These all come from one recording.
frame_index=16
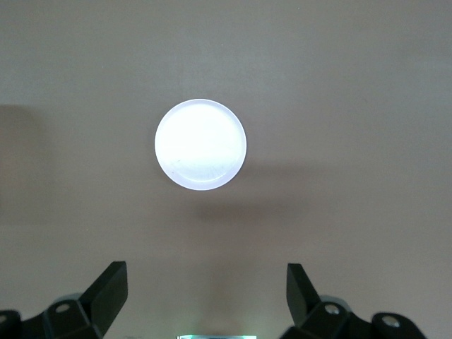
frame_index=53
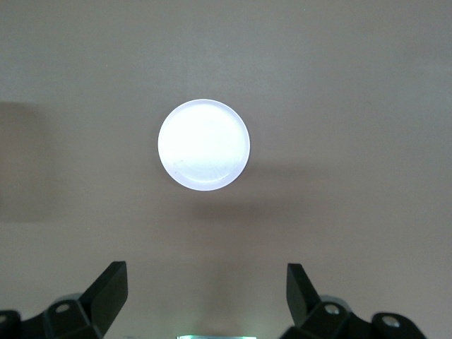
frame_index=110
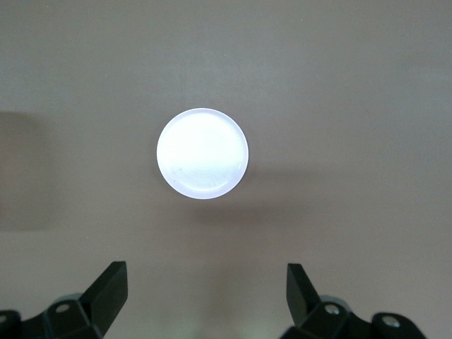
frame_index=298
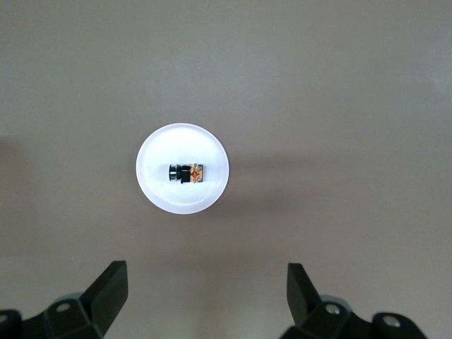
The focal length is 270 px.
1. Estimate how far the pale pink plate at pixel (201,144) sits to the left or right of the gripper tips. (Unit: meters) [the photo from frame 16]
0.039 meters left
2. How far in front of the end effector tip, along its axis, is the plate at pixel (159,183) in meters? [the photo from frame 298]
0.399 meters
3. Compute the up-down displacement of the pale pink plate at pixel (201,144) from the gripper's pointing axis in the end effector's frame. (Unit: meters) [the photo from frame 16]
0.067 meters up
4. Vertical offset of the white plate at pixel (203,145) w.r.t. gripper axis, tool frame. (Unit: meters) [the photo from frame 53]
0.064 meters up
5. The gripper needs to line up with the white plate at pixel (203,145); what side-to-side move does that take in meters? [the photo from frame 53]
0.034 meters left
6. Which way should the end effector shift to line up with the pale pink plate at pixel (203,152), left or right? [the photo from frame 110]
left
